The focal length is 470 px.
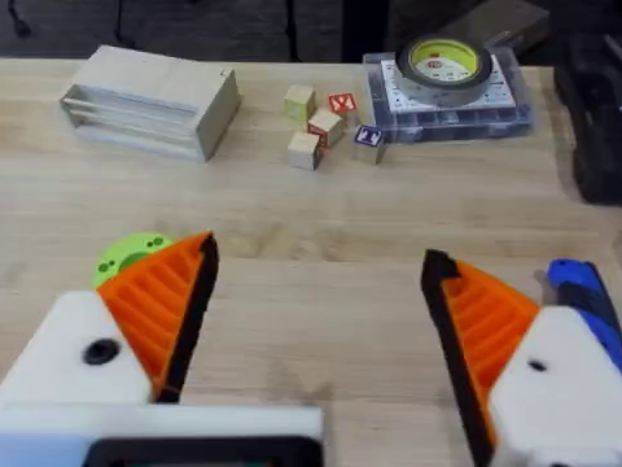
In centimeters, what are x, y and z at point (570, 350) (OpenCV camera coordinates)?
(8.6, 3.9, 15.7)

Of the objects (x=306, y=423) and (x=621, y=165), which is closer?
(x=306, y=423)

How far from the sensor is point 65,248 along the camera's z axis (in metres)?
0.505

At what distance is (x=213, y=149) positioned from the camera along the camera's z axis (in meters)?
0.569

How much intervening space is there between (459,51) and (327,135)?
20.0 cm

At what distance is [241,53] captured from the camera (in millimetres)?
2091

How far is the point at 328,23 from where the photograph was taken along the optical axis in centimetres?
220.3

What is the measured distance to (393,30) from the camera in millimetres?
2173

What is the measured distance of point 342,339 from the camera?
439 millimetres

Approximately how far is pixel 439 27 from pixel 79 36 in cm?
167.5

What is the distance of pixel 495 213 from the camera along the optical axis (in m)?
0.510

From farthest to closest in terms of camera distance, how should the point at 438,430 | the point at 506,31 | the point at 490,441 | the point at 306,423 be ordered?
the point at 506,31 > the point at 438,430 > the point at 490,441 > the point at 306,423

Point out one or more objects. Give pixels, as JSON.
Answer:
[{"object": "clear case", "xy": [454, 126]}]

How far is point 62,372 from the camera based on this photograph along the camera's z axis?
0.140m

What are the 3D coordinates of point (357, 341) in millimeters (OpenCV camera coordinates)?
(42, 100, 437)

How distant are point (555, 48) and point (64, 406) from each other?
92.81 inches

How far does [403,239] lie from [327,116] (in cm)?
17.4

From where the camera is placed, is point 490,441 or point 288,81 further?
point 288,81
